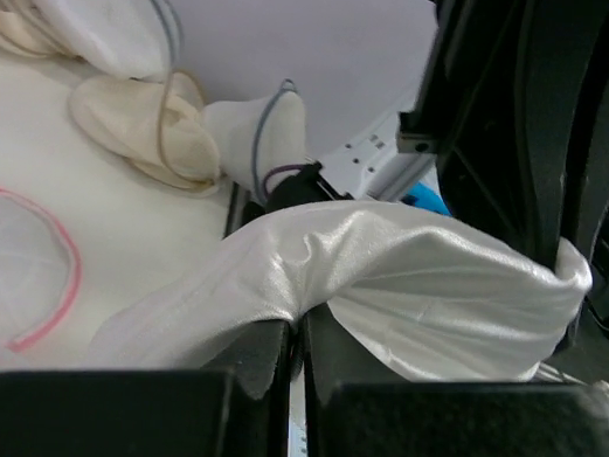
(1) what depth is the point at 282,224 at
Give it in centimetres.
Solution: 12.5 centimetres.
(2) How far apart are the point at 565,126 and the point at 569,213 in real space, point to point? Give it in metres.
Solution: I get 0.028 metres.
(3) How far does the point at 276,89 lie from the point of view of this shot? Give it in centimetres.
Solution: It's 71.5 centimetres away.
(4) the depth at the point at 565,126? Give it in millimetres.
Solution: Somewhere near 140 millimetres.
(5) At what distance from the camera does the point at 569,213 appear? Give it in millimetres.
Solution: Around 149 millimetres.
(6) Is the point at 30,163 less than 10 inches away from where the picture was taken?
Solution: No.
